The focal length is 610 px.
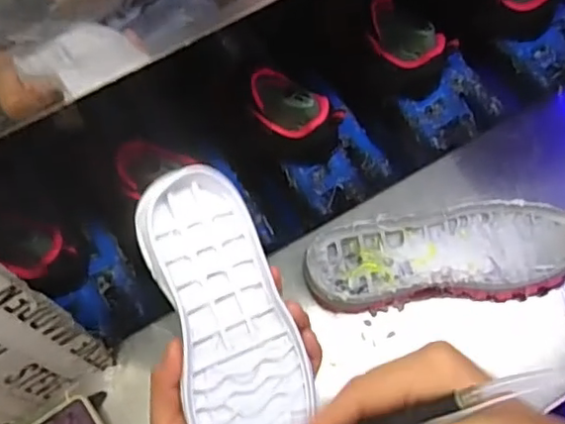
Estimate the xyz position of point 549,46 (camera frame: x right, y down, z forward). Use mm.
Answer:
(299, -185, 668)

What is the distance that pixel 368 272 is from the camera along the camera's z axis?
1.737 feet

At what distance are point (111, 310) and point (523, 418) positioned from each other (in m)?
0.428

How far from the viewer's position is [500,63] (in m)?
0.697

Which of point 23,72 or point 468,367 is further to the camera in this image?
point 23,72

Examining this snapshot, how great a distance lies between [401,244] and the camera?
53.7cm

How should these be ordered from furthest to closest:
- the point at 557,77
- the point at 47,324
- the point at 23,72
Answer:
the point at 557,77
the point at 23,72
the point at 47,324

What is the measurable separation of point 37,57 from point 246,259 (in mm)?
257

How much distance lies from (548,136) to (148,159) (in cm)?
38.8

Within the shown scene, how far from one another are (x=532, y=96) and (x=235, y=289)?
45.1 cm

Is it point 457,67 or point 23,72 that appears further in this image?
point 457,67

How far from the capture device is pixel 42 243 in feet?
1.833

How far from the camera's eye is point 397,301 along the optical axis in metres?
0.529

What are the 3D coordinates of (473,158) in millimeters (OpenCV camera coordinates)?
(192, -54, 600)

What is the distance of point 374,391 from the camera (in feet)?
0.952

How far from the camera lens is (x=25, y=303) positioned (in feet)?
1.362

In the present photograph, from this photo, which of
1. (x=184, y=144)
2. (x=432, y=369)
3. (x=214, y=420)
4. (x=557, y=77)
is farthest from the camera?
(x=184, y=144)

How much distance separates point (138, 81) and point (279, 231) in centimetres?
24.2

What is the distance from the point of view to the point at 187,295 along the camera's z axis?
372 mm

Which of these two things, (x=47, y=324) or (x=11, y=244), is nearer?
(x=47, y=324)

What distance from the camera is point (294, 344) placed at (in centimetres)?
38.1

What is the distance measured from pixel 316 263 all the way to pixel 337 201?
11.1 cm

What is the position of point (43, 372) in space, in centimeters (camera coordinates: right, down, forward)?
(-18.9, 12.8, 49.0)
